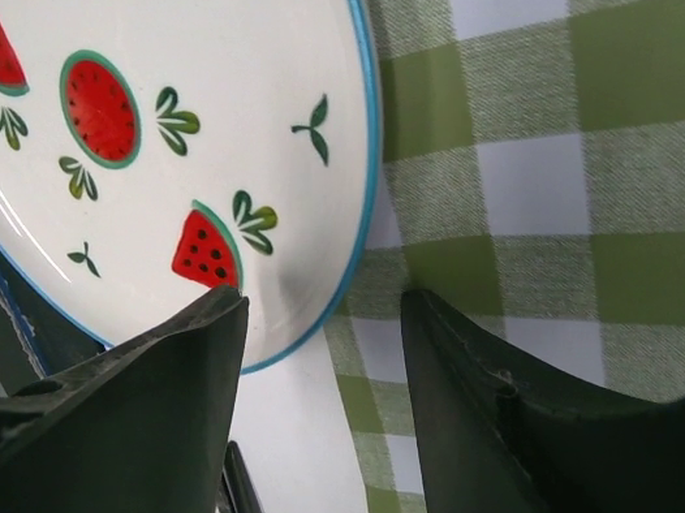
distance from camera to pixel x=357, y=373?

Depth: 7.1 inches.

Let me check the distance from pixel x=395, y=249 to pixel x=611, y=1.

3.1 inches or so.

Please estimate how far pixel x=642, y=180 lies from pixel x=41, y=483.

Estimated: 4.8 inches.

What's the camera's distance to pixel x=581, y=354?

5.5 inches from the camera.

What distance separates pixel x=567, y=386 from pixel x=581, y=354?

Around 2.7 inches.

